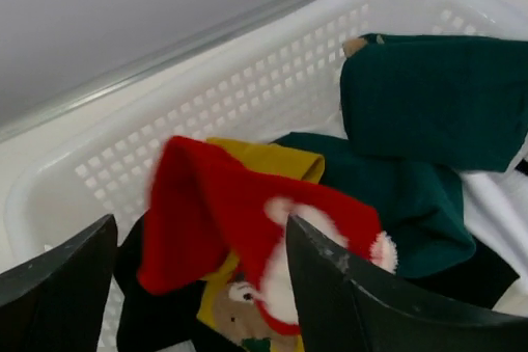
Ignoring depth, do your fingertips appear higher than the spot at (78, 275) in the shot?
Yes.
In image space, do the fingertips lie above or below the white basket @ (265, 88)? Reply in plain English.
In the image, the fingertips are below the white basket @ (265, 88).
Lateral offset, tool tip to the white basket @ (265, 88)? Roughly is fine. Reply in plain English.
5 centimetres right to line up with the white basket.
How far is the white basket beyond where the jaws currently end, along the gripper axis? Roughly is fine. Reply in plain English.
About 16 centimetres, forward only.
